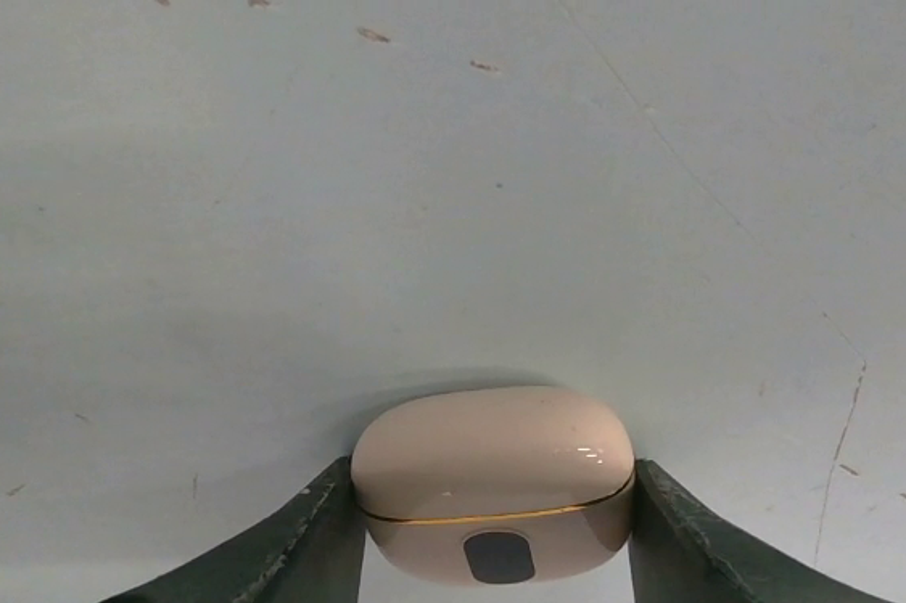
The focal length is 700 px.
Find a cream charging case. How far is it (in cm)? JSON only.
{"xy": [494, 467], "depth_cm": 12.4}
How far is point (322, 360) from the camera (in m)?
0.130
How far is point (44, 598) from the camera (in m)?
0.184
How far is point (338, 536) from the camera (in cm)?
10.7
